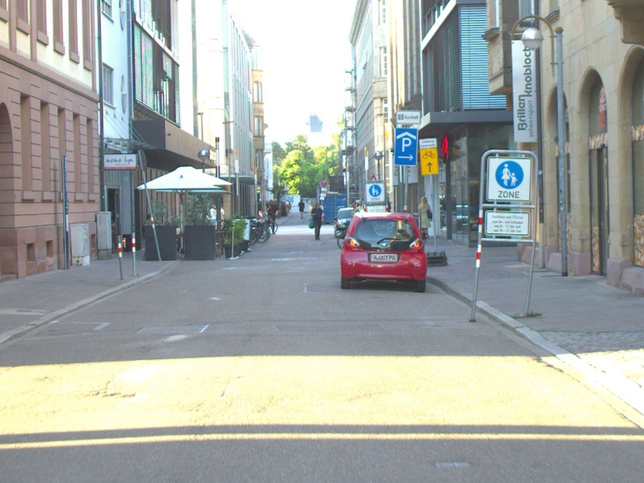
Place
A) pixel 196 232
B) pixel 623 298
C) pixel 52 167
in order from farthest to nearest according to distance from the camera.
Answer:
pixel 196 232 → pixel 52 167 → pixel 623 298

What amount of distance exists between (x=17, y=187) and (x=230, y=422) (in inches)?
966

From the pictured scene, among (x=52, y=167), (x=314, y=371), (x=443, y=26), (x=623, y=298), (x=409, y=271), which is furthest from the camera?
(x=443, y=26)

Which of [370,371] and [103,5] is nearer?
[370,371]

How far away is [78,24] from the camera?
1722 inches

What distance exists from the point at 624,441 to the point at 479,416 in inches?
60.3

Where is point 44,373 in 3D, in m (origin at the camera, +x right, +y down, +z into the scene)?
(-2.74, 1.30, 16.41)

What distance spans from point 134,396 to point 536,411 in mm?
3510

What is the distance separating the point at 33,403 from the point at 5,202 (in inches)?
770

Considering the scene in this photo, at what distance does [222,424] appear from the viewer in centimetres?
1215

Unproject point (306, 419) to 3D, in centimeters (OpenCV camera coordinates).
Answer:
(-12, 131, 1236)

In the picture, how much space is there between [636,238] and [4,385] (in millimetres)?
13667

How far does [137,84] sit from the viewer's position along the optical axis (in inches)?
2269

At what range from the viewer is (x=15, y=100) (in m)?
34.3

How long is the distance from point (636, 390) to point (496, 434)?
8.40 ft

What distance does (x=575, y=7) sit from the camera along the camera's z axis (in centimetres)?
3384

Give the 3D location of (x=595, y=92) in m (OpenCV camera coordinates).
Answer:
(4.97, -2.70, 30.29)

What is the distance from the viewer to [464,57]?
56793 millimetres

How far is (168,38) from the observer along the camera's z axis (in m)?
66.1

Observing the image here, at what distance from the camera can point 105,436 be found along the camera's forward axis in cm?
1165

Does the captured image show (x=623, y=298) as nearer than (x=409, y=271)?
Yes

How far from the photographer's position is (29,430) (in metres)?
12.3

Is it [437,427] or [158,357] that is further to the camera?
[158,357]
